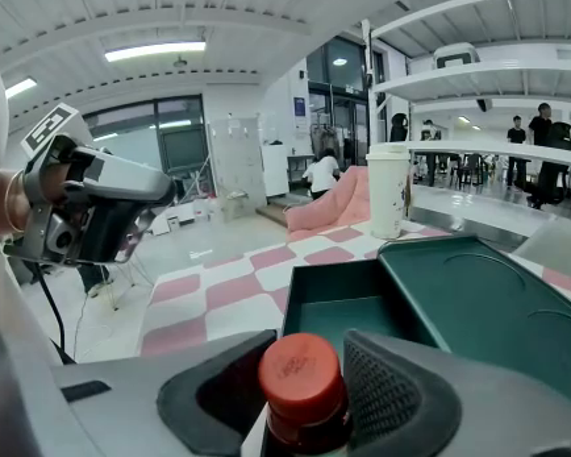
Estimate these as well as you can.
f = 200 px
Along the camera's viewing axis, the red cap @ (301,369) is eight centimetres out.
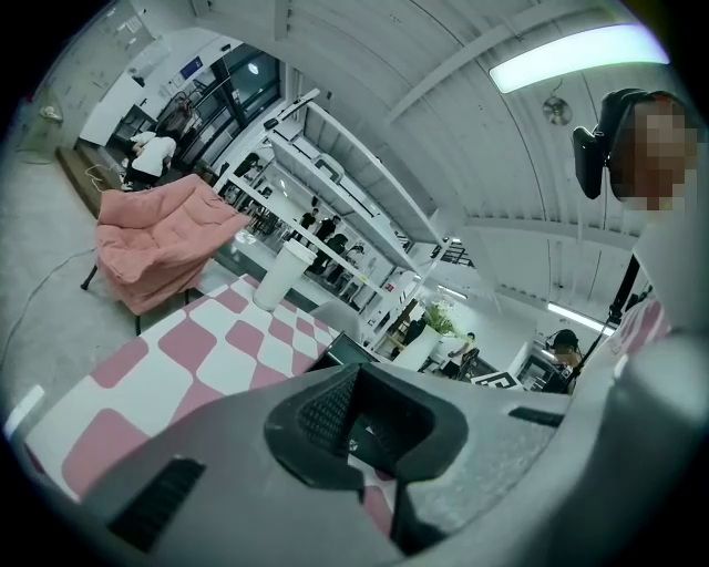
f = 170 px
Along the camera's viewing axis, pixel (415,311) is four hundred eighty-one centimetres out.
